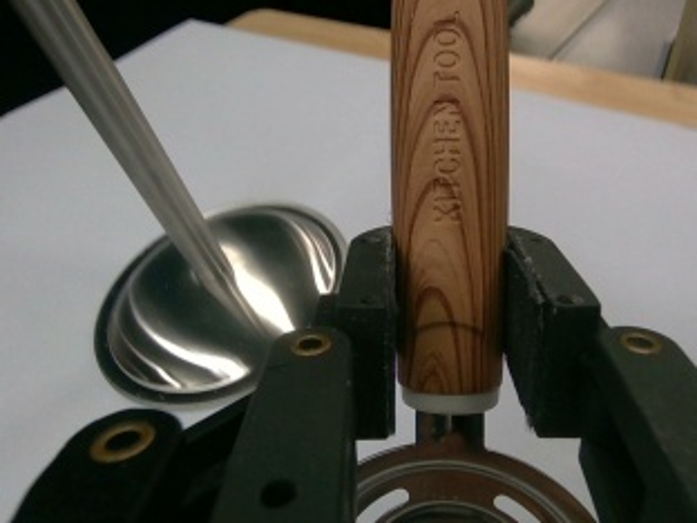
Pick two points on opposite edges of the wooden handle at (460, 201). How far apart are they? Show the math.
Actual span ≈ 2.2 cm
Edges: (394, 201), (505, 201)
Apparent span = 505 - 394 = 111 px
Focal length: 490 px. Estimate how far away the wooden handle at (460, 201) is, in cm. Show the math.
Distance = focal length * actual span / apparent span = 490 * 2.2 / 111 = 9.7 cm
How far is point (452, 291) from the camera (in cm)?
9.3
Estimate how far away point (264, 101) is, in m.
0.44
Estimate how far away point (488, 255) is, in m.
0.09
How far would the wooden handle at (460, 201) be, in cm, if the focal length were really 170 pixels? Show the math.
Distance = focal length * actual span / apparent span = 170 * 2.2 / 111 = 3.4 cm
